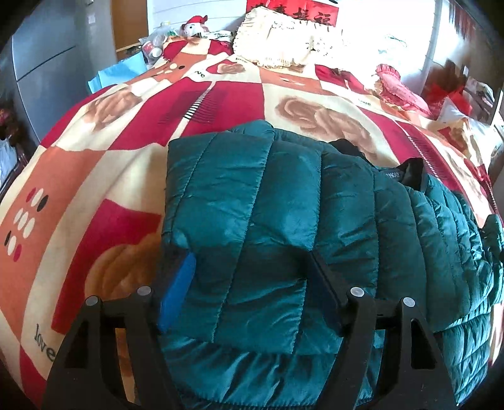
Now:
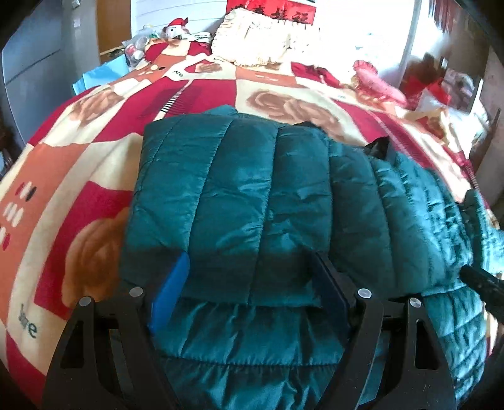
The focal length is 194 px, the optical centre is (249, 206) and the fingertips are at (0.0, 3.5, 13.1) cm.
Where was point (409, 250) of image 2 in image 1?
[443, 289]
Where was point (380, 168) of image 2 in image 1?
[418, 203]
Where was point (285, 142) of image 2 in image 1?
[330, 178]
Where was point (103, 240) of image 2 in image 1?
[126, 269]
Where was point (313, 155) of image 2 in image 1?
[360, 192]
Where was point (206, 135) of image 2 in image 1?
[245, 164]
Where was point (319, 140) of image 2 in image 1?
[364, 172]
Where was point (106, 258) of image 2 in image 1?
[131, 289]
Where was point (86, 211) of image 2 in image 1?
[105, 232]
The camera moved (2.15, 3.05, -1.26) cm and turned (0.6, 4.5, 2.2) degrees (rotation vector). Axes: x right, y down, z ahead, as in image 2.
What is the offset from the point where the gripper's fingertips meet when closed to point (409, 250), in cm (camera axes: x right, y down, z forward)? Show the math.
Same point in image 1: (443, 289)
Lens distortion: too large to triangulate
Estimated depth ~ 10.5 cm
Right of the camera ~ 12.0 cm
Down from the camera ~ 3.3 cm
From the fingertips = (right, down, depth) - fingertips = (12.0, 3.3, 10.5) - (0.0, 3.5, 13.1) = (12.0, -0.2, -2.6) cm
If I closed now, would that point be between the fingertips? no
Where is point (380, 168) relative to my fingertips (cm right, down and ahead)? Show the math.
Same point in image 1: (418, 203)
Lens distortion: too large to triangulate
Estimated depth ~ 16.0 cm
Right of the camera ~ 13.3 cm
Down from the camera ~ -3.7 cm
From the fingertips = (right, down, depth) - fingertips = (13.3, -3.7, 16.0) - (0.0, 3.5, 13.1) = (13.3, -7.2, 2.9) cm
If I closed now, would that point be between the fingertips? no
